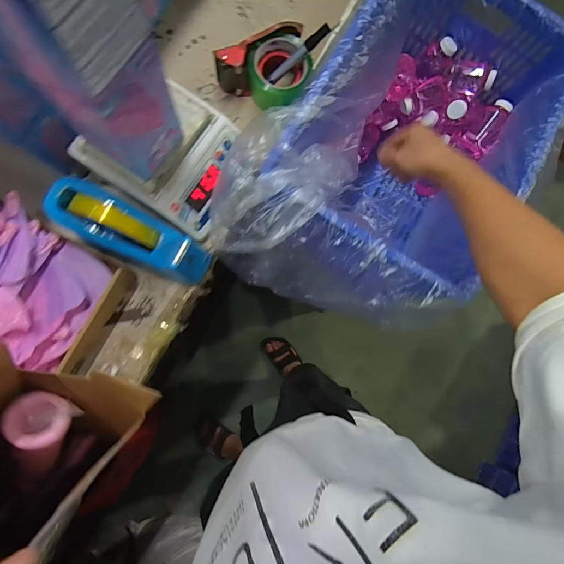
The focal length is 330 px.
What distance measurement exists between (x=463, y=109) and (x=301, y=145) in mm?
374

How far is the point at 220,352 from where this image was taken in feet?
3.877

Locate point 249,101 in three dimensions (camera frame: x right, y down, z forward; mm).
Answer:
(-56, -306, 564)

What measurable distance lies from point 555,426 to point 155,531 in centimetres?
125.3

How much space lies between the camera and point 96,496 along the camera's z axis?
0.759 m

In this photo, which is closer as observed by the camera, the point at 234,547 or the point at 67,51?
the point at 67,51

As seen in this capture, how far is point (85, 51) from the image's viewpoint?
25.5 cm

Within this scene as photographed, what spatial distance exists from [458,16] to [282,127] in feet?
1.430

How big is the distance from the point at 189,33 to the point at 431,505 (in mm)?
712

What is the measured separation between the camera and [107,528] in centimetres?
102.0

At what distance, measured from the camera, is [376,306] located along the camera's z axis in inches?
19.12

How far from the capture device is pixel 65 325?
1.468 ft

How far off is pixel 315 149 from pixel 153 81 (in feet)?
0.691

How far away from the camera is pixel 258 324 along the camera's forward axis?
123.0 cm

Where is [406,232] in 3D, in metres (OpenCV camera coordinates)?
(0.283, -0.114, 0.758)

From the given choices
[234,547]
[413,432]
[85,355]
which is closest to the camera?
[234,547]

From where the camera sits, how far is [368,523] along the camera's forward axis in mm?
211

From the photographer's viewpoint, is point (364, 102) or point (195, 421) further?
point (195, 421)

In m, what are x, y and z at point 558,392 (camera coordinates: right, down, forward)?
(0.169, 0.068, 0.203)

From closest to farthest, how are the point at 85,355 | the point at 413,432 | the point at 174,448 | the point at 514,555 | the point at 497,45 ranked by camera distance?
the point at 514,555 < the point at 85,355 < the point at 497,45 < the point at 174,448 < the point at 413,432

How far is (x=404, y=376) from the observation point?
128.2 cm

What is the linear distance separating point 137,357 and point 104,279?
125 millimetres

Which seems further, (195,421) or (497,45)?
(195,421)
